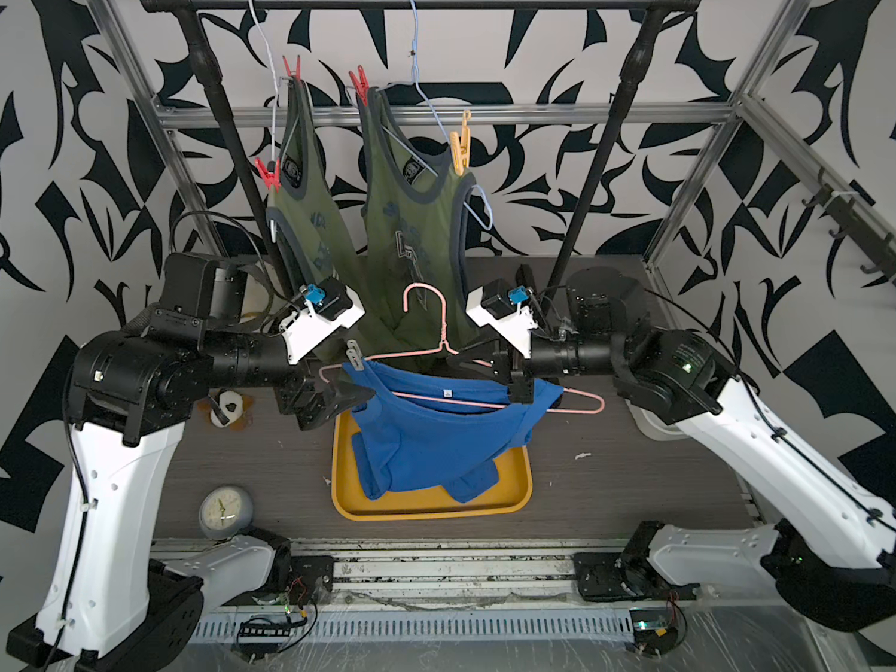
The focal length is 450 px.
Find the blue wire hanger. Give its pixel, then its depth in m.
(478, 203), 1.158 m
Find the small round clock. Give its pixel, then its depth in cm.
(225, 512), 78.7 cm
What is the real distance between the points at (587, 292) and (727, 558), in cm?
37.8
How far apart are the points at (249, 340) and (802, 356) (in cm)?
91.5
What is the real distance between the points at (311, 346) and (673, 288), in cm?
108.8
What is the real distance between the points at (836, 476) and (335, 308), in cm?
47.8
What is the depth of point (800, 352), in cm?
79.0
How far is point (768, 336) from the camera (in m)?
0.87
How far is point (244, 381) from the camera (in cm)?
44.1
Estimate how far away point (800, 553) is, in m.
0.46
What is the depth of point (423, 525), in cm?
81.4
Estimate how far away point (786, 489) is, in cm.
40.7
